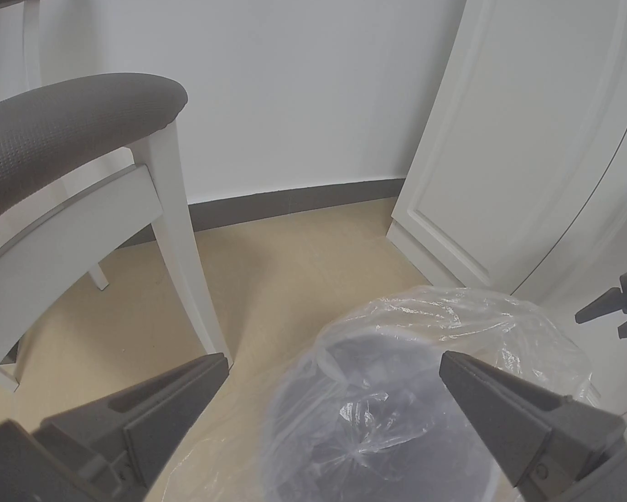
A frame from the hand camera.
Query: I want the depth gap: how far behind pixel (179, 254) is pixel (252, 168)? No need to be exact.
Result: 42 cm
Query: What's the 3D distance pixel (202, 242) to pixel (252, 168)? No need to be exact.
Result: 25 cm
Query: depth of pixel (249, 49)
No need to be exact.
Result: 40 cm
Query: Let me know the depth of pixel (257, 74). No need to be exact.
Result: 45 cm
